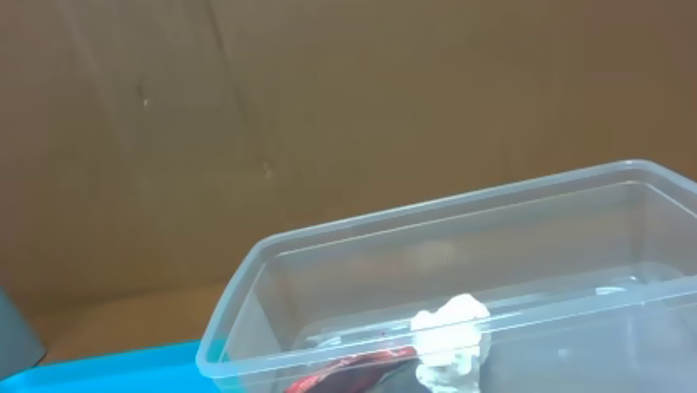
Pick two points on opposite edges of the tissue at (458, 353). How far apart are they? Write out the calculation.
Physical size ≈ 3.6 cm
Endpoints: (418, 356), (487, 352)
Apparent size = sqrt((487 - 418)^2 + (356 - 352)^2) = 69 px
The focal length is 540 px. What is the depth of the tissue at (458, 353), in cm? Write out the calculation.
Depth = focal length * physical size / apparent size = 540 * 3.6 / 69 = 28.2 cm
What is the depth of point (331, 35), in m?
0.536
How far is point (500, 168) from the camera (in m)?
0.589
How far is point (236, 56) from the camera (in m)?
0.550
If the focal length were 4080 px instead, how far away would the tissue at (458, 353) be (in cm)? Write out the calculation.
Depth = focal length * physical size / apparent size = 4080 * 3.6 / 69 = 212.9 cm
